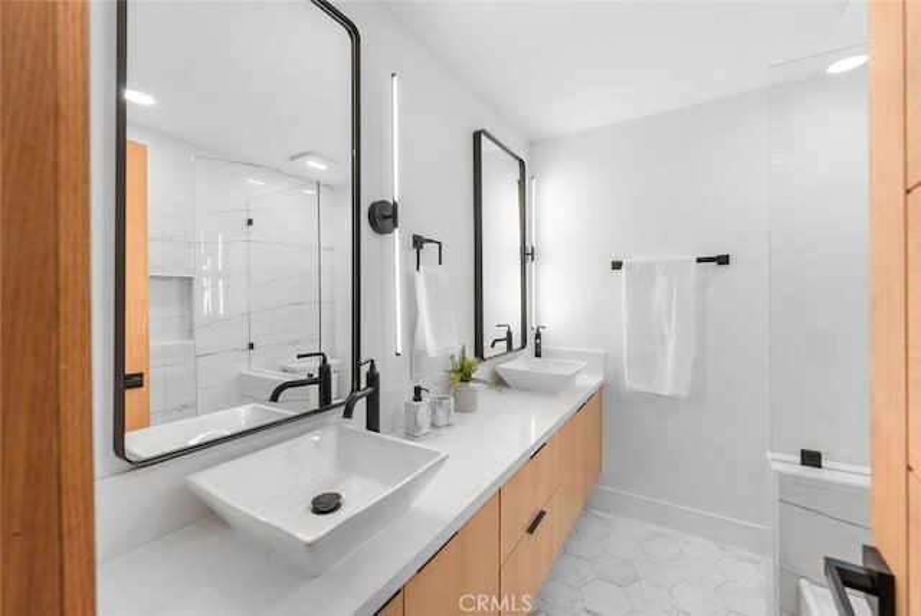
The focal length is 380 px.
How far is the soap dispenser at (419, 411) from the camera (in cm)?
146.9
